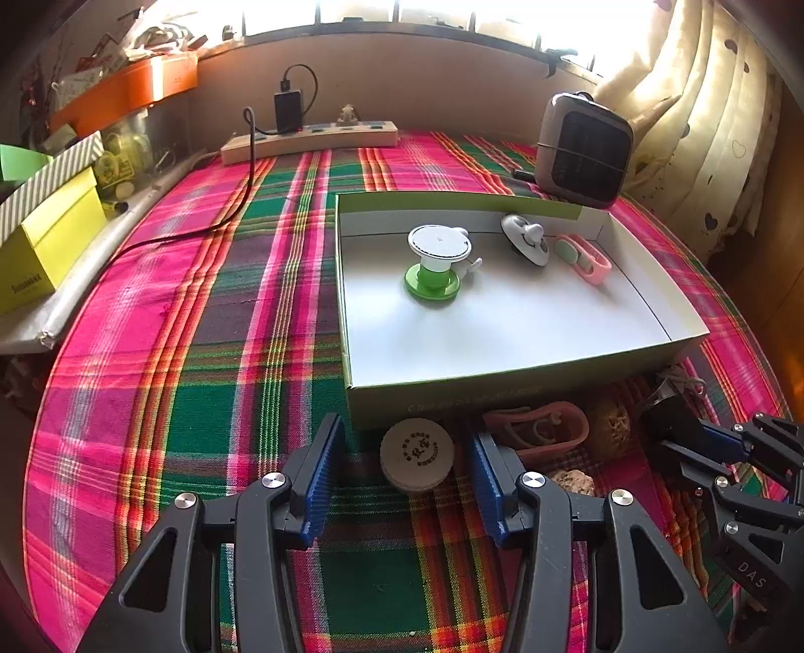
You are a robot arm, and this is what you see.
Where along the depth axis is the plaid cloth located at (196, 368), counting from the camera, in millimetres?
Approximately 137 millimetres

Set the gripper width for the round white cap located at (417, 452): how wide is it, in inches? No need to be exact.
Approximately 1 inch

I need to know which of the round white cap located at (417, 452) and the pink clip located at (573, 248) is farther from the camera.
The pink clip

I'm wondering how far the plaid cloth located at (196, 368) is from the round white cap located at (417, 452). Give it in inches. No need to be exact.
Approximately 5 inches

